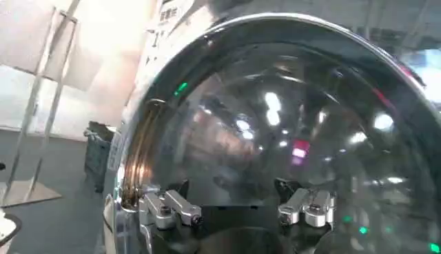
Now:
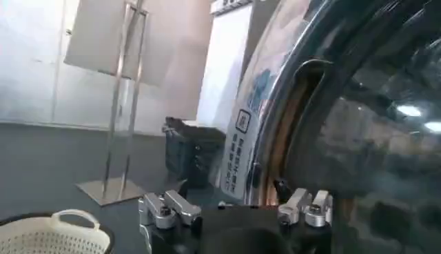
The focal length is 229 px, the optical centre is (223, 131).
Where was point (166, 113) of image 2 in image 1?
[91, 117]
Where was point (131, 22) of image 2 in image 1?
[60, 26]
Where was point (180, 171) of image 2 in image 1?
[98, 174]
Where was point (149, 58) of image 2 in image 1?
[75, 62]
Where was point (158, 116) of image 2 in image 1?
[82, 120]
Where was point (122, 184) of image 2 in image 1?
[30, 186]
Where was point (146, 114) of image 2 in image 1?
[67, 116]
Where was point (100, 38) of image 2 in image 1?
[21, 36]
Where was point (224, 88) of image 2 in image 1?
hidden
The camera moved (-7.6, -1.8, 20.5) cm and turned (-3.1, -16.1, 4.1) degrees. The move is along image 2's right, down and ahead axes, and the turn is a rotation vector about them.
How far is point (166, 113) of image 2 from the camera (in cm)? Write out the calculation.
Match in image 1: (91, 117)
Lens distortion: small
Corrected for the turn = (91, 117) rotated by (3.1, 16.1, -4.1) degrees = (165, 113)
Shift in x = 165 - 166 = -1 px, too small to triangulate
Estimated depth ≈ 297.4 cm
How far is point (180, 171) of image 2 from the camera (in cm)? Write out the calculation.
Match in image 1: (98, 174)
Lens distortion: small
Corrected for the turn = (98, 174) rotated by (3.1, 16.1, -4.1) degrees = (175, 163)
Shift in y = 163 - 171 = -8 px, too small to triangulate
Estimated depth ≈ 152.1 cm
